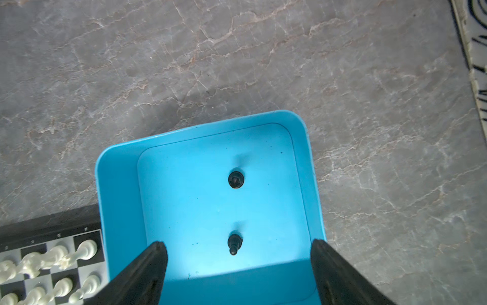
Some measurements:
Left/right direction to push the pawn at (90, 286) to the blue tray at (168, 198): right.
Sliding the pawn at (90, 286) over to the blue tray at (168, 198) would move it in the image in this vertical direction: up.
